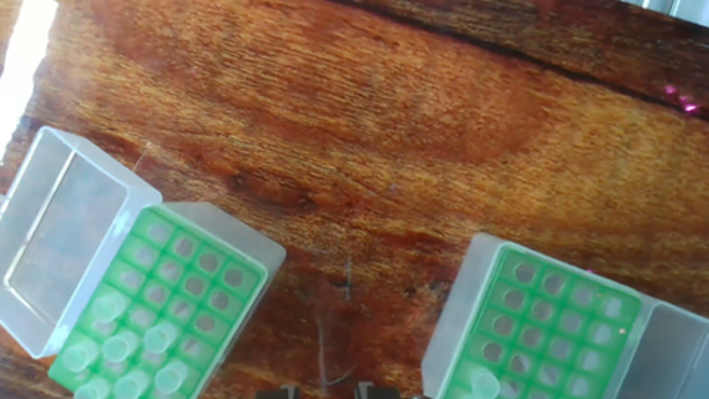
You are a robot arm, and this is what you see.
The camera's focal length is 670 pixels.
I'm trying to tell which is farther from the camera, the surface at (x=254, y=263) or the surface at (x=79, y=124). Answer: The surface at (x=79, y=124) is the more distant one.
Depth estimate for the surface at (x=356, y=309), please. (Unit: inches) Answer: Somewhere near 20.9 in.
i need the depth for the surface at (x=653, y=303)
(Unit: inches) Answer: Estimated at 15.8 in.
